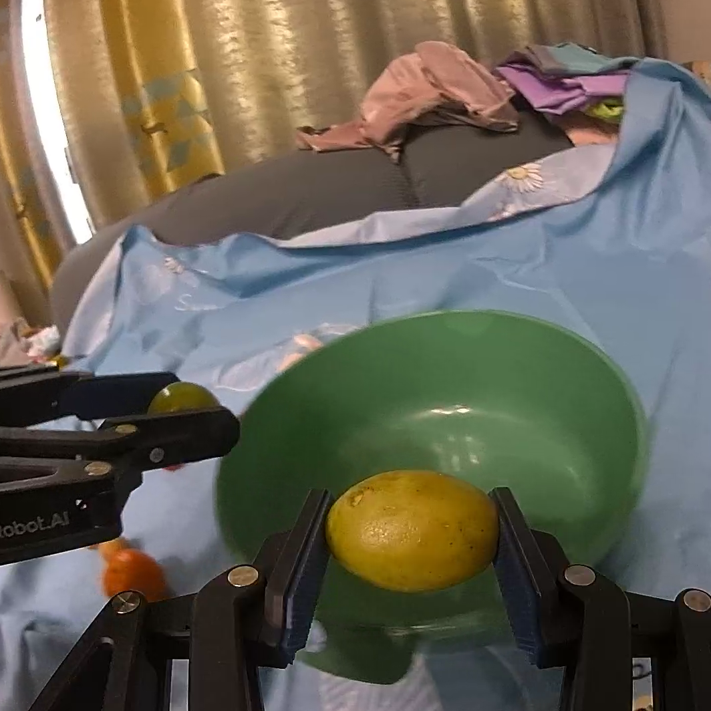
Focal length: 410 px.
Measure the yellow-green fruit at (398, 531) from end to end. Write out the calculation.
Actual size ≈ 4.3 cm
Edges: (326, 531), (498, 531)
Size in pixels = 498 − 326 = 172 px
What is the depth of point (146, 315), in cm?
56.1
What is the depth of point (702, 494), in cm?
19.8
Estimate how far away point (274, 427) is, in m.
0.236
